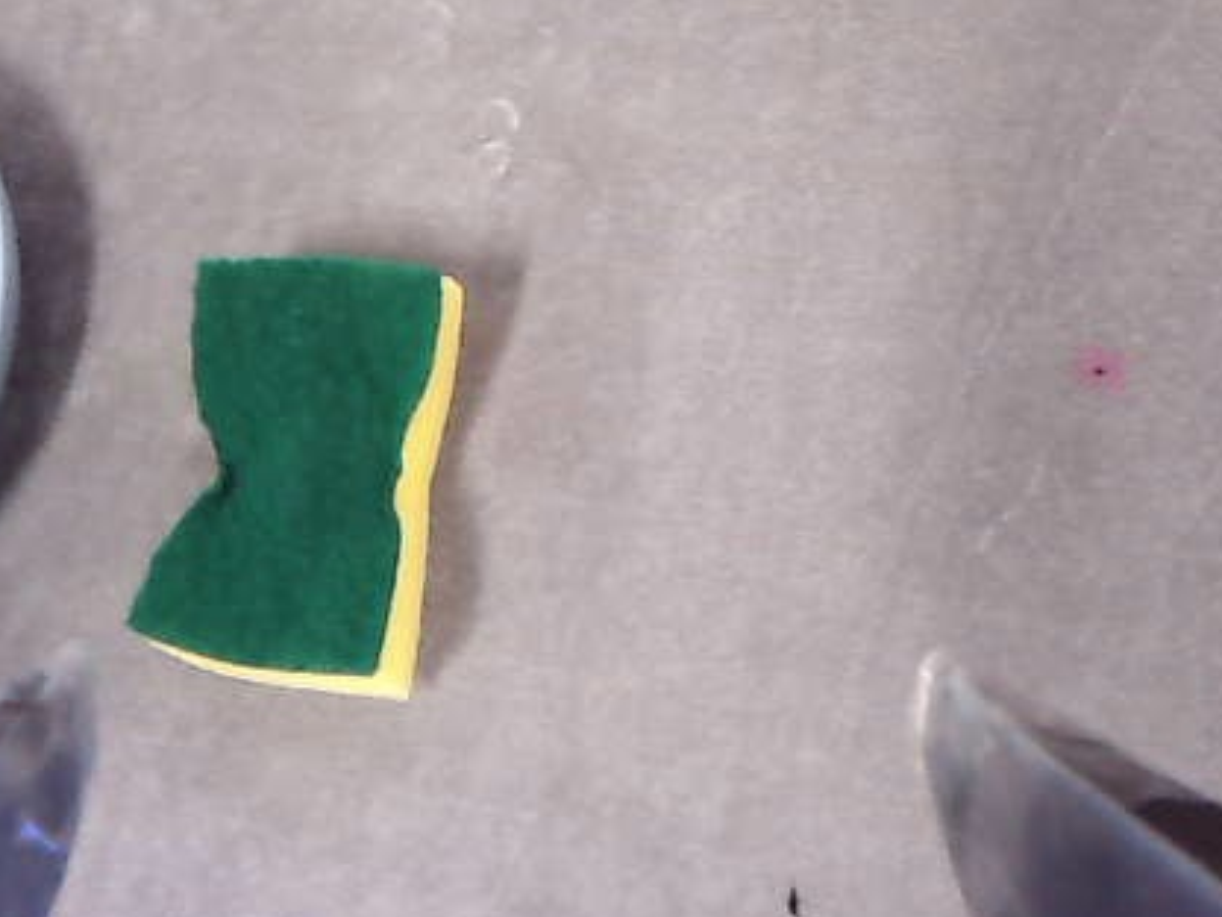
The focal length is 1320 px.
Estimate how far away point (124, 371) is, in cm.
37.5
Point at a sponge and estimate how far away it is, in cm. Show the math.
Pixel: (286, 580)
Endpoints: (267, 680), (325, 258)
Size in the image = sqrt((325 - 267)^2 + (680 - 258)^2) = 426 px
Real size: about 10.1 cm
Depth = focal length * real size / size in the image = 1320 * 10.1 / 426 = 31.3 cm
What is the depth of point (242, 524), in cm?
31.9
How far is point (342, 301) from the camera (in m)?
0.317
